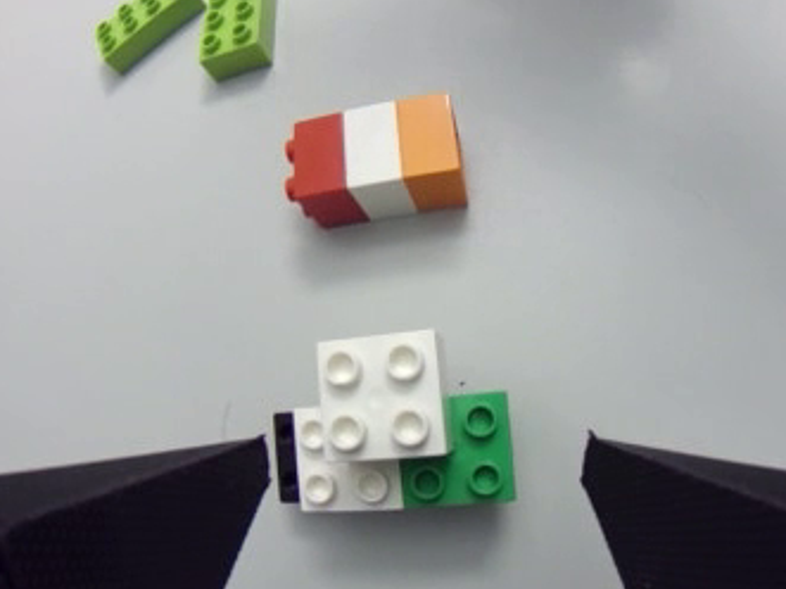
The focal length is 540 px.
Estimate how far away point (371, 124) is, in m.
0.178
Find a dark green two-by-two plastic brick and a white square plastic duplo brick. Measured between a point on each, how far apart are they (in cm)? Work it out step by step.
Dark green two-by-two plastic brick: at (464, 478), depth: about 14.3 cm
White square plastic duplo brick: at (381, 371), depth: about 13.4 cm
Difference across the image: about 3.8 cm
Depth difference = 14.3 - 13.4 = 0.9 cm
Total distance = sqrt(difference across the image^2 + depth difference^2) = sqrt(3.8^2 + 0.9^2) = 3.9 cm
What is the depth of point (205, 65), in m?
0.220
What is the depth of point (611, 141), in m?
0.194
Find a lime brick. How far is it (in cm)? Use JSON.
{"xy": [165, 5], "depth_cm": 23.3}
